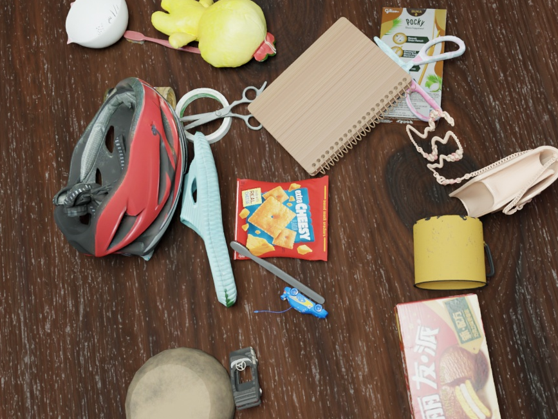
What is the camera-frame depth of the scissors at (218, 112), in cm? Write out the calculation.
Edges: (178, 114), (266, 86)
True span across the line of sight ≈ 14.9 cm
Span in the image = sqrt((266 - 178)^2 + (114 - 86)^2) = 92 px
Focal length ≈ 590 px
Depth = focal length * true span / span in the image = 590 * 14.9 / 92 = 95.6 cm
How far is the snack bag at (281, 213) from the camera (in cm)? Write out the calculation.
Edges: (234, 218), (328, 218)
True span across the line of sight ≈ 14.4 cm
Span in the image = 328 - 234 = 94 px
Depth = focal length * true span / span in the image = 590 * 14.4 / 94 = 90.4 cm
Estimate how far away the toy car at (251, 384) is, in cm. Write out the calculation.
Edges: (241, 348), (249, 408)
True span across the line of sight ≈ 8.7 cm
Span in the image = sqrt((249 - 241)^2 + (408 - 348)^2) = 61 px
Depth = focal length * true span / span in the image = 590 * 8.7 / 61 = 84.1 cm
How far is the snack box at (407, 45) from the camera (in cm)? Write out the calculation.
Edges: (417, 8), (417, 123)
True span across the line of sight ≈ 18.3 cm
Span in the image = 123 - 8 = 115 px
Depth = focal length * true span / span in the image = 590 * 18.3 / 115 = 93.9 cm
